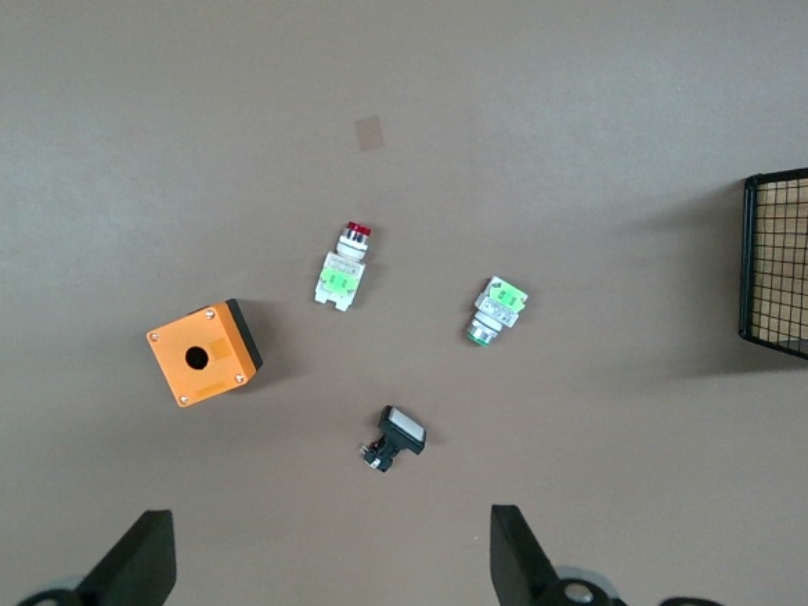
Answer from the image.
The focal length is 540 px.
(1) Sweeping a sheet leftward across the whole view, which ends up covered last: the white-and-green switch at (493, 310) or the red button at (345, 269)?
Solution: The red button
(2) Nudge the white-and-green switch at (493, 310) a little rightward in the picture: are the red button at (345, 269) and the white-and-green switch at (493, 310) then closer together or further apart?
Solution: Further apart
